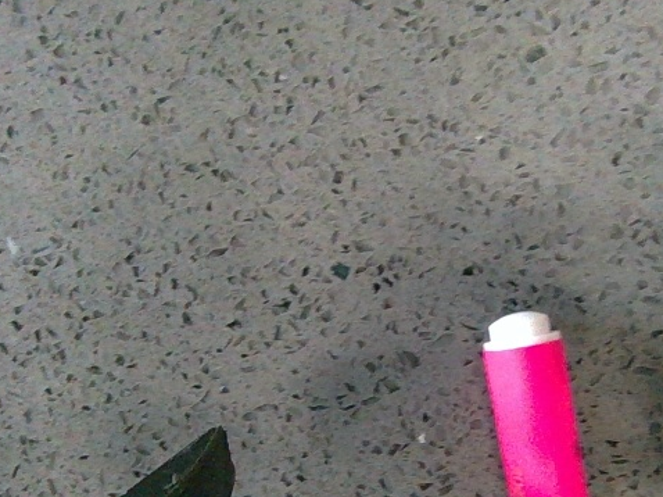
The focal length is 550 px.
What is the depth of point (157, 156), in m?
0.119
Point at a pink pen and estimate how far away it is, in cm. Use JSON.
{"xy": [526, 371], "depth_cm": 9.9}
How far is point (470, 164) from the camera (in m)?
0.114
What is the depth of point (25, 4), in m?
0.121
